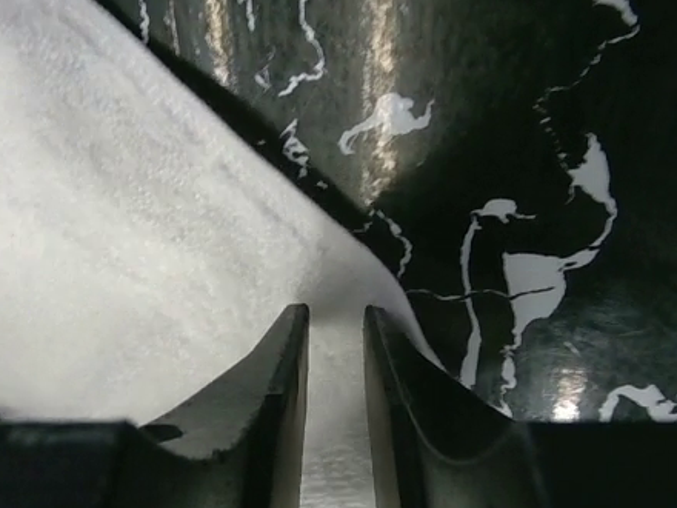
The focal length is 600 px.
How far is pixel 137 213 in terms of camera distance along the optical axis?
16.5 centimetres

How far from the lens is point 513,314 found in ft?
0.459

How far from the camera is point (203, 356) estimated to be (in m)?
0.187

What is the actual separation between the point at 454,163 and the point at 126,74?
0.083 meters

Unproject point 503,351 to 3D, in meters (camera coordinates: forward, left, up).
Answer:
(0.146, -0.040, -0.024)

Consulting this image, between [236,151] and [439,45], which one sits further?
[236,151]

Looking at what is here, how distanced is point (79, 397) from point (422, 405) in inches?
6.84

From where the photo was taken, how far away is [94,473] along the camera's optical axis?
3.6 cm

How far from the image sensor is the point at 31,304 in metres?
0.203

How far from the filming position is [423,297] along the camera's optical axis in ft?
0.486

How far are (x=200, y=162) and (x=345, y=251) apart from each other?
43mm

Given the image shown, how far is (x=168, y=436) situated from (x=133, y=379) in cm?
14.3

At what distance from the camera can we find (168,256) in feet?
0.557

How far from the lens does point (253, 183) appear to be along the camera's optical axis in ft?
0.486

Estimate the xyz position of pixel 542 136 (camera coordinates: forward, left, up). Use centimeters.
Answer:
(11.5, -3.9, 2.3)

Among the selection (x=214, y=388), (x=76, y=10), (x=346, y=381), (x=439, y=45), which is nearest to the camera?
(x=214, y=388)

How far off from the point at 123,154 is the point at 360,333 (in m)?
0.078

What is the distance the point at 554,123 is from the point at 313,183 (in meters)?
0.057

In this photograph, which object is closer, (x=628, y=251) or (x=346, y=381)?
(x=628, y=251)

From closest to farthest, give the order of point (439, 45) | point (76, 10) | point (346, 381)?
1. point (439, 45)
2. point (76, 10)
3. point (346, 381)

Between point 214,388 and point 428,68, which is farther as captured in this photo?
point 428,68

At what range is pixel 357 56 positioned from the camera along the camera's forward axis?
0.122 m

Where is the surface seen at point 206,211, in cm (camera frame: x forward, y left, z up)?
(15.7, 3.4, 1.1)
